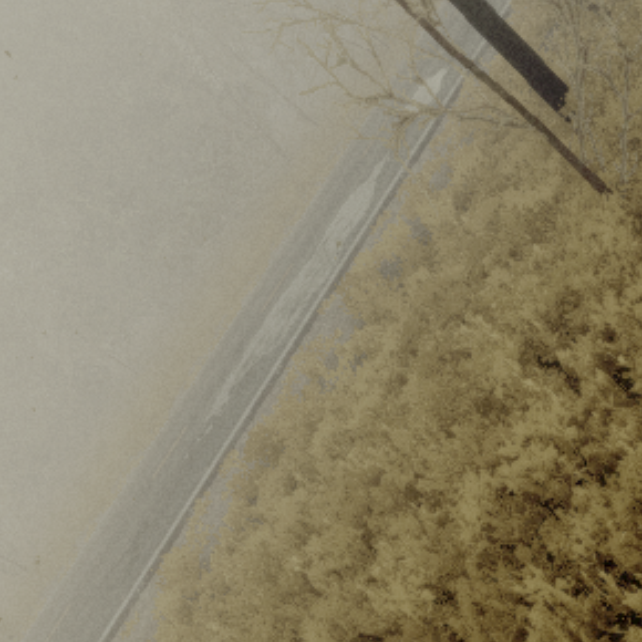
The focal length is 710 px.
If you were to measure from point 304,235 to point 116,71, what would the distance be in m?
20.0

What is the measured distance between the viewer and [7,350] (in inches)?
1272

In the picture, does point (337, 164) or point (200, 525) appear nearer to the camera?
point (200, 525)

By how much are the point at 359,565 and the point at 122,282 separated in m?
30.1

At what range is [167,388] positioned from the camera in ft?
75.6

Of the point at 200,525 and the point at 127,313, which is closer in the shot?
the point at 200,525

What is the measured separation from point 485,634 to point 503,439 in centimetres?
160

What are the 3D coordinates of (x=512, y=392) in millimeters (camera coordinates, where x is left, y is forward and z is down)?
(-1816, 6856, 717)

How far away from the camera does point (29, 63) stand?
100ft

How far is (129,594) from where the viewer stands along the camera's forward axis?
12643 millimetres

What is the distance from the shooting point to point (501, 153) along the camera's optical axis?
1059 cm

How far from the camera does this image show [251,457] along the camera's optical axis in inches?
424

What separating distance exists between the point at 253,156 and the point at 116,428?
14423 millimetres

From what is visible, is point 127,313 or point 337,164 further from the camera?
point 127,313

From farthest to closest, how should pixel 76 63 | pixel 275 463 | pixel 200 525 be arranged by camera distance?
1. pixel 76 63
2. pixel 200 525
3. pixel 275 463

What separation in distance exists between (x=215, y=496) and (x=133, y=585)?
2.43 metres

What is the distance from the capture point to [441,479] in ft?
21.8

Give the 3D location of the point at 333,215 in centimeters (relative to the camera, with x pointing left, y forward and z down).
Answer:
(-25, 1812, -248)

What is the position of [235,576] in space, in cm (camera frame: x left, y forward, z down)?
(117, 921, 349)

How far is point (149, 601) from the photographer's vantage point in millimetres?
11970

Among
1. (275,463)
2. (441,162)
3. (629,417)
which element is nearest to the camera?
(629,417)

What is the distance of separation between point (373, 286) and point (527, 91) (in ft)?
12.7
